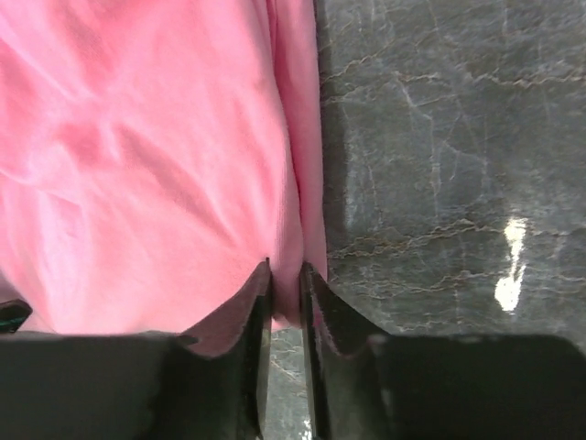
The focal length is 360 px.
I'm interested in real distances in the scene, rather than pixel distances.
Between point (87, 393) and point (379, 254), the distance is 12.7 centimeters.
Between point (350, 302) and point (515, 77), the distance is 10.3 centimeters.
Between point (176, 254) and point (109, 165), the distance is 5.4 centimeters.
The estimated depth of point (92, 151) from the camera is 17.4 centimeters.
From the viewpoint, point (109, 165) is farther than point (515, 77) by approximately 5.3 centimeters.
